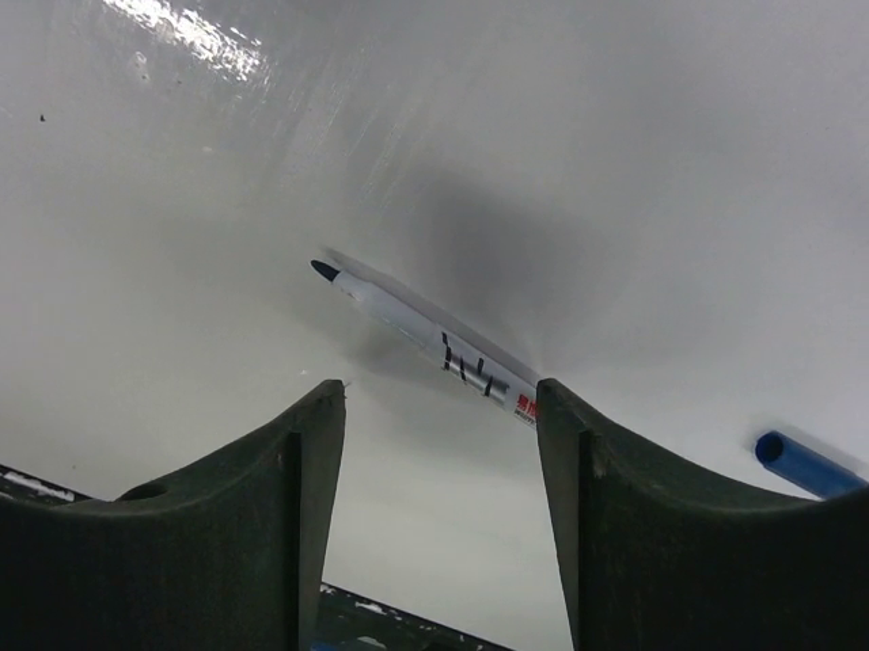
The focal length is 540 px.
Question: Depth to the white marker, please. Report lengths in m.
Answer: approx. 0.153 metres

